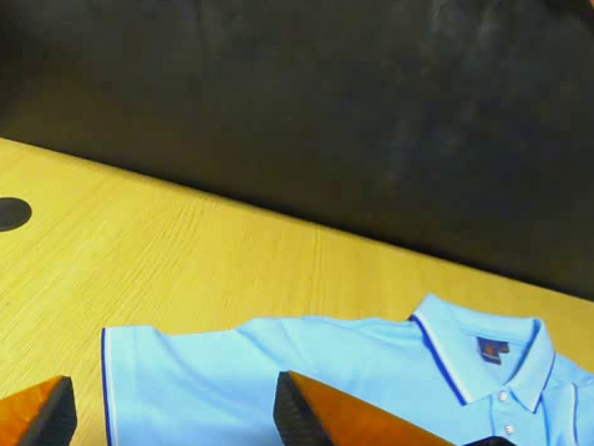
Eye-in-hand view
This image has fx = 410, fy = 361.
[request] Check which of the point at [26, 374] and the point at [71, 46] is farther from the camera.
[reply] The point at [71, 46]
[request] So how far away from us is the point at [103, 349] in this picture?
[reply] 20.3 cm
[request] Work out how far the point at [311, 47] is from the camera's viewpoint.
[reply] 28.5 cm
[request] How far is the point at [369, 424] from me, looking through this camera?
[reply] 11.3 cm
